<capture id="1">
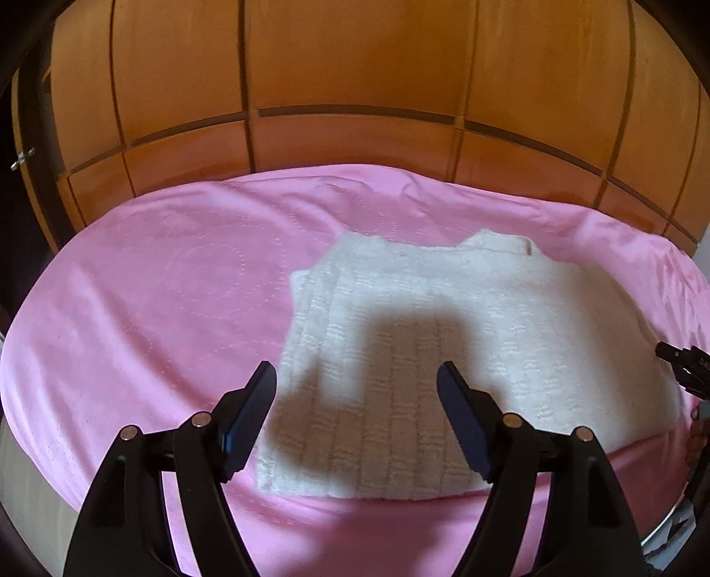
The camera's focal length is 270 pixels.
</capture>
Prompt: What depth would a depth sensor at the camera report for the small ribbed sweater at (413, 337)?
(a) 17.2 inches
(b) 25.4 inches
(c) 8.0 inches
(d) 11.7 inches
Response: c

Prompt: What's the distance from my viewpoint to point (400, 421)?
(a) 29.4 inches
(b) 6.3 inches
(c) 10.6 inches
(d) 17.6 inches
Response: b

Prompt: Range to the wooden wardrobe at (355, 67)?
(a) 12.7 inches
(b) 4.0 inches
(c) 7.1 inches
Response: a

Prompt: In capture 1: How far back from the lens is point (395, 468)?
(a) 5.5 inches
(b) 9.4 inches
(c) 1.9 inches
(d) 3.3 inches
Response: a

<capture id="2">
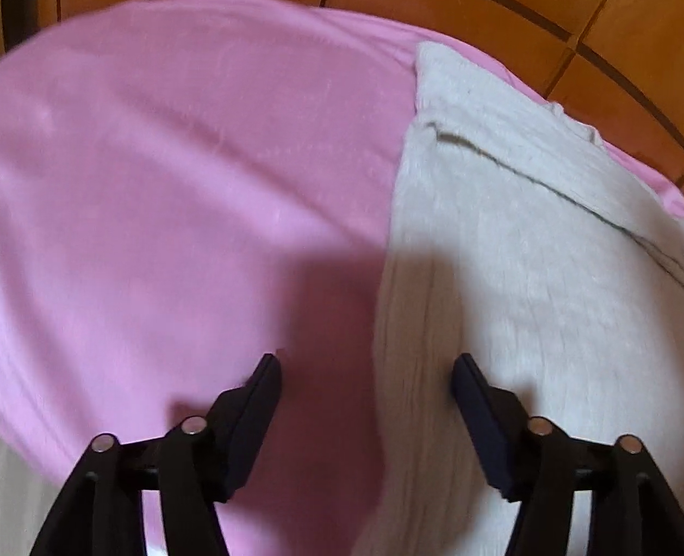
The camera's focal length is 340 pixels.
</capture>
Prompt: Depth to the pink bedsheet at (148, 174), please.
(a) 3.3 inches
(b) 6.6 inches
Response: b

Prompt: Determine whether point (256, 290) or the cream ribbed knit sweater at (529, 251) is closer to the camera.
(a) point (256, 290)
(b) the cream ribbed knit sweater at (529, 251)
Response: a

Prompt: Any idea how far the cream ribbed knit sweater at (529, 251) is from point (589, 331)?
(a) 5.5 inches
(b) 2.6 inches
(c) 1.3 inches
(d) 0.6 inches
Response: b

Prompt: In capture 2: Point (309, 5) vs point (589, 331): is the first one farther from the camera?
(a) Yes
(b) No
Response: a

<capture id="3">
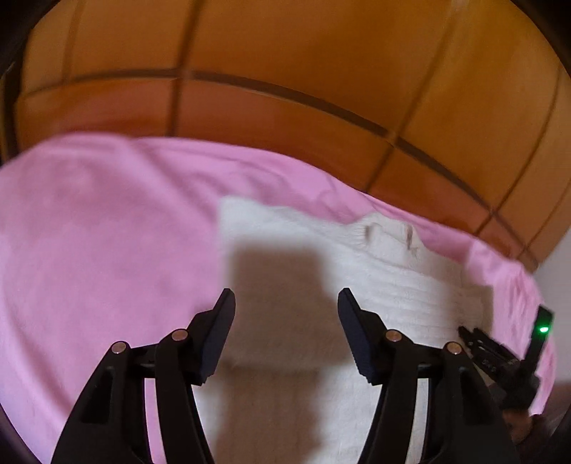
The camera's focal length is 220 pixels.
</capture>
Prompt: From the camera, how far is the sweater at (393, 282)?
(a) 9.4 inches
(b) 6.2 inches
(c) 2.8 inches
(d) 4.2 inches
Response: a

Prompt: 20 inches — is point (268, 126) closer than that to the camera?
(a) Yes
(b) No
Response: a

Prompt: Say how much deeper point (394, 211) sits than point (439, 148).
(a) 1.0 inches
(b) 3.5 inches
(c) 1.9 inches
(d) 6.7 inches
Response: b

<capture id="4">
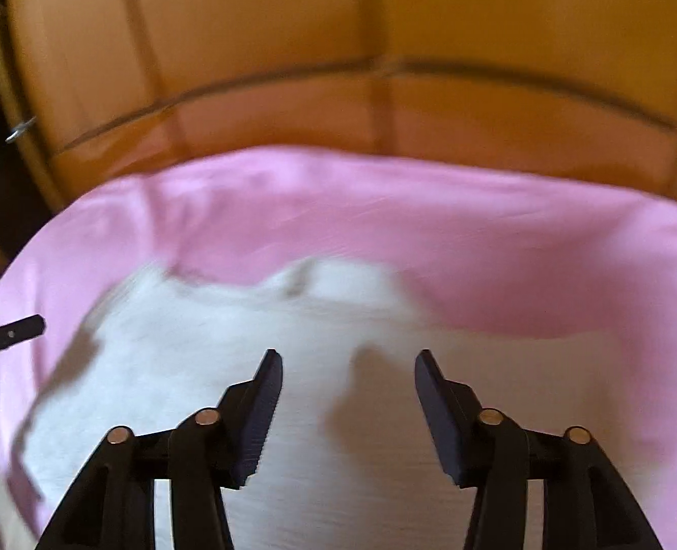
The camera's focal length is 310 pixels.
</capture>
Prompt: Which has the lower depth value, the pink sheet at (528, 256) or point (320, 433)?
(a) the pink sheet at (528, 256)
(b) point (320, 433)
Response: b

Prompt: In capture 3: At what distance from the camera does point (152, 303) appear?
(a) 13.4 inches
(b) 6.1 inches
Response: b

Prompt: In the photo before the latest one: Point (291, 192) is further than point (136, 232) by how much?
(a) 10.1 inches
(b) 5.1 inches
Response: b

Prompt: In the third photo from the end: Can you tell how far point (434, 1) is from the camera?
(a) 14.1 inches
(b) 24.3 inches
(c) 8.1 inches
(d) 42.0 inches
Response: a

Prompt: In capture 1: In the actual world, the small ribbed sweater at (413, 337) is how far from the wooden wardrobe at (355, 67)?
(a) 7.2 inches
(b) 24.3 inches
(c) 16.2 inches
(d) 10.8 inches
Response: c

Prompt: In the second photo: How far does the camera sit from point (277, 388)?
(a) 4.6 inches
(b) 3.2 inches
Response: a

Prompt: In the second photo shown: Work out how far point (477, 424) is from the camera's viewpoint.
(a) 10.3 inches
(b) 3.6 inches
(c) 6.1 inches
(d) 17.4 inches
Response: b

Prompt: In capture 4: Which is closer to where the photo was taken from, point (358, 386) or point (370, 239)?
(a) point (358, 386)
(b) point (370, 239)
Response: a

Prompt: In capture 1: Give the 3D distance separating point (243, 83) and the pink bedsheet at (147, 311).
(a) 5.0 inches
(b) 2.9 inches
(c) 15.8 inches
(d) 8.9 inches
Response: c

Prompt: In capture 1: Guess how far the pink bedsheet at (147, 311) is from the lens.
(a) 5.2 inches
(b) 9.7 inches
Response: b

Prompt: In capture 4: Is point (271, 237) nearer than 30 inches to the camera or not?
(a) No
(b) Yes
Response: b

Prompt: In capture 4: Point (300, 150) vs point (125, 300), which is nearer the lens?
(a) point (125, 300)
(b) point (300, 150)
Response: a

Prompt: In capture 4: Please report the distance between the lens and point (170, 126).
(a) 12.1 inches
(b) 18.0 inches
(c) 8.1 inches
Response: b

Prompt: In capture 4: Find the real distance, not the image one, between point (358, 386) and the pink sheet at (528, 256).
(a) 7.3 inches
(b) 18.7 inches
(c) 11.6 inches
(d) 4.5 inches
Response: a

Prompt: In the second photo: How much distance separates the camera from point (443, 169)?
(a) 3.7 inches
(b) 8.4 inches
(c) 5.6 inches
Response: b

